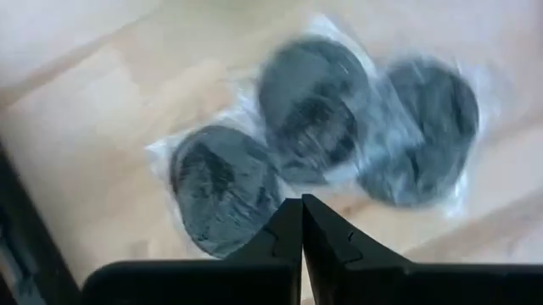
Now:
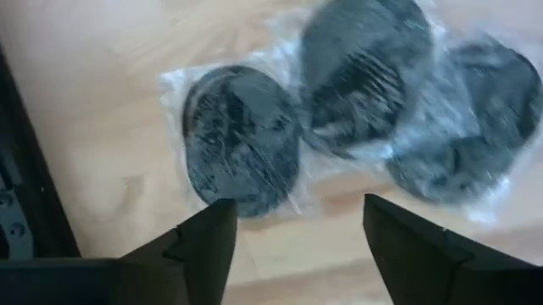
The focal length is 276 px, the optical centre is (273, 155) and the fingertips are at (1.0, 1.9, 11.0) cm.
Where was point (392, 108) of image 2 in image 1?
[346, 134]
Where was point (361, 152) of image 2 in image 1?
[330, 177]
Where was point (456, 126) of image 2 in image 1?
[405, 139]
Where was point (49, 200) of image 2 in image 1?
[64, 281]
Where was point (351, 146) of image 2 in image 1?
[320, 173]
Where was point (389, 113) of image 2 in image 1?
[345, 139]
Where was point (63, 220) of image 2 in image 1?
[78, 296]
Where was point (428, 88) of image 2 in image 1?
[371, 112]
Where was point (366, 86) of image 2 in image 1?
[318, 120]
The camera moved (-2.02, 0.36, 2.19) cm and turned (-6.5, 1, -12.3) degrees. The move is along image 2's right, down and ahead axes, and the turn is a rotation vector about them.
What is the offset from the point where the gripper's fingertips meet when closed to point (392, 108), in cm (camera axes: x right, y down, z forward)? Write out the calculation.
Same point in image 1: (346, 134)
Lens distortion: small
With the camera's turn undone = (346, 134) rotated by (6.5, -1, 12.3) degrees = (348, 118)
Disparity in x = 348 - 392 = -44 px
Pixels from centre = 348 - 273 = 75 px
Depth = (focal length * move right - pixels from centre * move ahead) / disparity = (276 * (-2.02) - 75 * 2.19) / (-44) = (-557.52 - 164.25) / (-44) = -721.77 / (-44) = 16.4 cm
Right of the camera = (x - centre x) * depth / focal length = (392 - 273) * 16.4 / 276 = 7.1 cm
Down from the camera = (y - centre y) * depth / focal length = (108 - 155) * 16.4 / 276 = -2.8 cm
Offset = (right, down, depth) - fingertips = (7.1, -2.8, 16.4) - (1.0, 1.9, 11.0) = (6.1, -4.7, 5.4) cm
Would the fingertips close on that exact spot? no
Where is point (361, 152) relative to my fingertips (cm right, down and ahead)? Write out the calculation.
Same point in image 1: (330, 177)
Lens distortion: small
With the camera's turn undone = (330, 177) rotated by (6.5, -1, 12.3) degrees = (322, 157)
Disparity in x = 322 - 361 = -39 px
Pixels from centre = 322 - 273 = 49 px
Depth = (focal length * move right - pixels from centre * move ahead) / disparity = (276 * (-2.02) - 49 * 2.19) / (-39) = (-557.52 - 107.31) / (-39) = -664.83 / (-39) = 17.0 cm
Right of the camera = (x - centre x) * depth / focal length = (361 - 273) * 17.0 / 276 = 5.4 cm
Down from the camera = (y - centre y) * depth / focal length = (152 - 155) * 17.0 / 276 = -0.2 cm
Offset = (right, down, depth) - fingertips = (5.4, -0.2, 17.0) - (1.0, 1.9, 11.0) = (4.4, -2.1, 6.0) cm
Would the fingertips close on that exact spot? no
